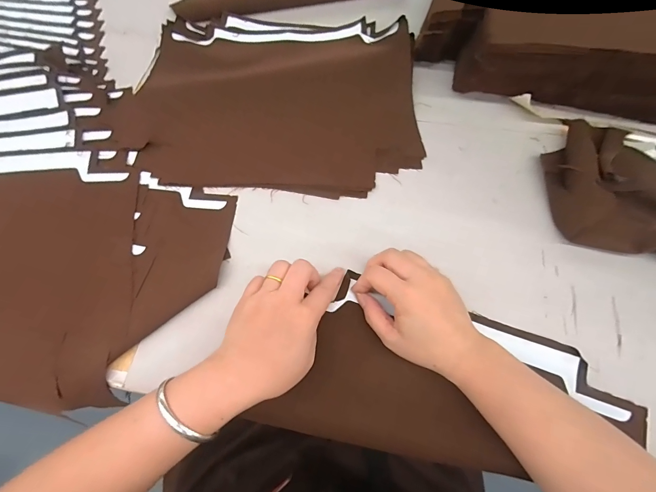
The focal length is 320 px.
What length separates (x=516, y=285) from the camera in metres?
0.335

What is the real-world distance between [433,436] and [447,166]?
11.59 inches

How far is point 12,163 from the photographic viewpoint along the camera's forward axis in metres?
0.384

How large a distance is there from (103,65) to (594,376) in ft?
2.345

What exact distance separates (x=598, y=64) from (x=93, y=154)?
58.5 cm

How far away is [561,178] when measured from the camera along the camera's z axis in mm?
369

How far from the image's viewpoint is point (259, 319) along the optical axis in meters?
0.269

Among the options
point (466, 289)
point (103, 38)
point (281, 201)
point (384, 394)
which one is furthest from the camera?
point (103, 38)

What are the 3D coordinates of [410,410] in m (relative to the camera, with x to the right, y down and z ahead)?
(0.074, 0.147, 0.282)

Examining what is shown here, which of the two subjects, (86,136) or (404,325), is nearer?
(404,325)

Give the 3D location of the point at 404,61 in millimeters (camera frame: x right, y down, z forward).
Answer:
(102, -246, 429)

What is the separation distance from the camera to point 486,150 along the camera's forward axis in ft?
1.312

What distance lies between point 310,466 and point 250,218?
31.6 centimetres

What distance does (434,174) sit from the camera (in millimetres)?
390

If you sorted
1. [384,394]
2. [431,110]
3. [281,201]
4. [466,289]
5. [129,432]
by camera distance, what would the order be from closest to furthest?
1. [129,432]
2. [384,394]
3. [466,289]
4. [281,201]
5. [431,110]

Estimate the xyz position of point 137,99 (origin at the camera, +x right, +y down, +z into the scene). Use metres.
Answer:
(-0.261, -0.201, 0.446)

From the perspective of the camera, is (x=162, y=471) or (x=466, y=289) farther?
(x=466, y=289)

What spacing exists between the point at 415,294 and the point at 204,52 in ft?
1.470

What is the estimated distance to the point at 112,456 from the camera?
8.64 inches

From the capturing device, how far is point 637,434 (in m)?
0.273

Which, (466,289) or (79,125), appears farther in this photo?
(79,125)

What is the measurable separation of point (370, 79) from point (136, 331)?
0.413 m

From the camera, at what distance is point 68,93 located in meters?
0.413
